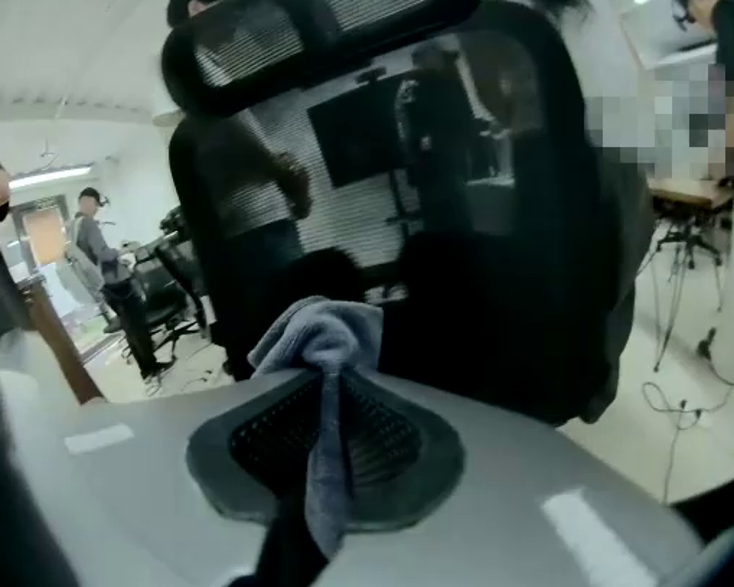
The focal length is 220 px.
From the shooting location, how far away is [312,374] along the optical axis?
10.1cm

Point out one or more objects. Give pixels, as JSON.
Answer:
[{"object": "blue-grey cloth", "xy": [319, 329]}]

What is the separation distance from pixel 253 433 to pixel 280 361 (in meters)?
0.041

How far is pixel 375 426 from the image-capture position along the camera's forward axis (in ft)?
0.278

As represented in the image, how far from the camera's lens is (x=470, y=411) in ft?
0.233

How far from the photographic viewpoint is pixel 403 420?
0.232 feet

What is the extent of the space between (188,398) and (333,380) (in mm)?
63

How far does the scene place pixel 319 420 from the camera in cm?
10.6

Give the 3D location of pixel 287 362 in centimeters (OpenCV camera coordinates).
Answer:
(-3.7, 3.4, 10.0)

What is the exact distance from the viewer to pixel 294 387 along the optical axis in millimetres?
86

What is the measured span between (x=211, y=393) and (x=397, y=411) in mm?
68

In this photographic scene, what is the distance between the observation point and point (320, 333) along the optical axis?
0.103 metres

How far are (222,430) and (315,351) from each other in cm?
5.5

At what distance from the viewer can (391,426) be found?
0.076 m

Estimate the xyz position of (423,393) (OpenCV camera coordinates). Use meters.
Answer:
(0.023, 0.040, 0.087)
